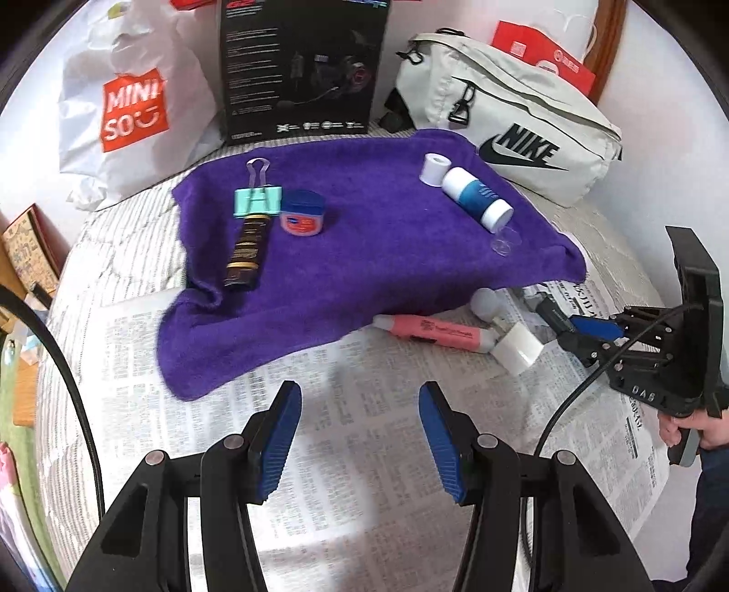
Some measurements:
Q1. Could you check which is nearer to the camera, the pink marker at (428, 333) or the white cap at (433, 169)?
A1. Comparing the pink marker at (428, 333) and the white cap at (433, 169), the smaller distance from the camera belongs to the pink marker.

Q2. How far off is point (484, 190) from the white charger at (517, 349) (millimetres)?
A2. The white charger at (517, 349) and point (484, 190) sit about 167 millimetres from each other.

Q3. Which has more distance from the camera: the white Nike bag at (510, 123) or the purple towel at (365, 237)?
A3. Of the purple towel at (365, 237) and the white Nike bag at (510, 123), the one sitting further away is the white Nike bag.

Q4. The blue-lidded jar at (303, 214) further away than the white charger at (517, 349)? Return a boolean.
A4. True

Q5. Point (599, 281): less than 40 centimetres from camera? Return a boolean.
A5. True

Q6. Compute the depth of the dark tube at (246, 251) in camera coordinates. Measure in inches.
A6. The dark tube at (246, 251) is at a depth of 7.8 inches.

